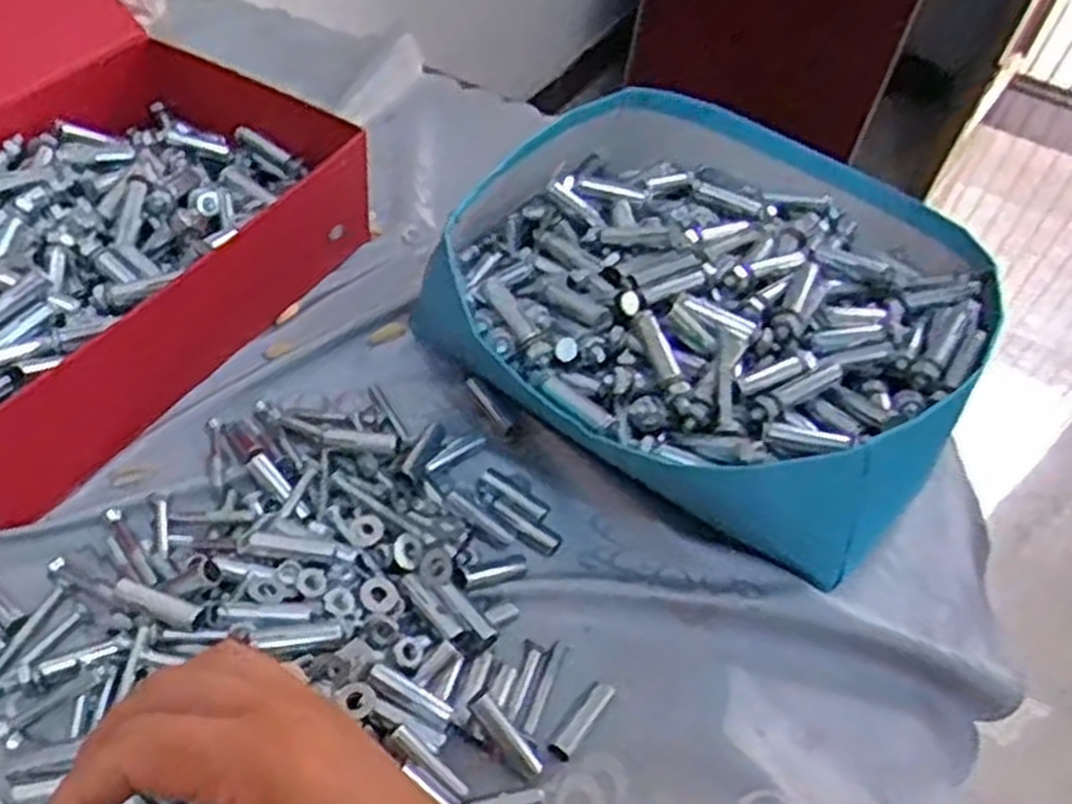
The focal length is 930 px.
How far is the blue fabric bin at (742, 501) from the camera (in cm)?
52.5
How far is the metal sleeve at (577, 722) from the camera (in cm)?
41.0
